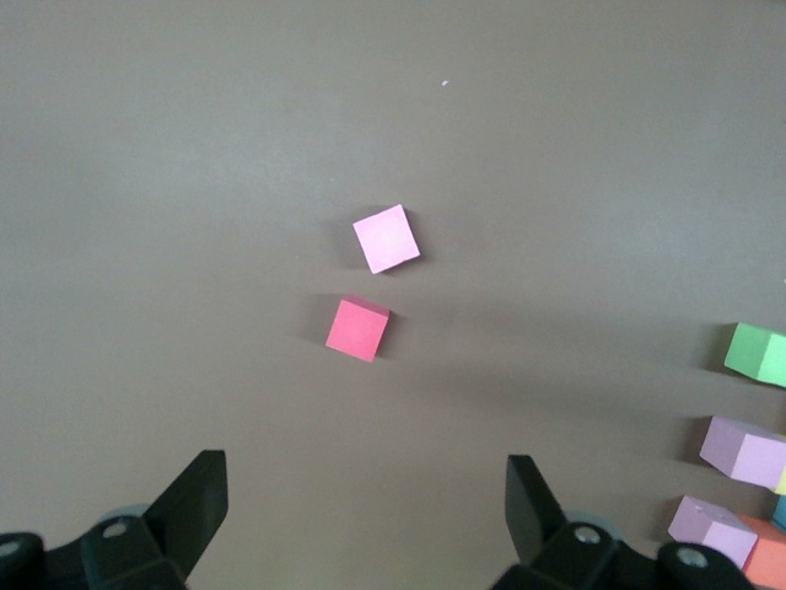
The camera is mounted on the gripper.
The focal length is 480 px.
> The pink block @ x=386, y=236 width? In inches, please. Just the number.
2.3
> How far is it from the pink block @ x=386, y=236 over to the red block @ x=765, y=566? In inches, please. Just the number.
25.0
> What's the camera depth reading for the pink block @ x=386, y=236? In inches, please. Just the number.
21.6
